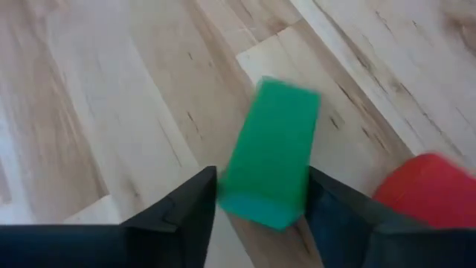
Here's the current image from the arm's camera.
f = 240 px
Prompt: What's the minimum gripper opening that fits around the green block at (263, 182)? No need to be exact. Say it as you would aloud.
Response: Three centimetres

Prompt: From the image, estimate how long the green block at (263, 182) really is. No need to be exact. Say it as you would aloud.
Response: Six centimetres

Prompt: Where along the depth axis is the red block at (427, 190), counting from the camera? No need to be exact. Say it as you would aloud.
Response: Nine centimetres

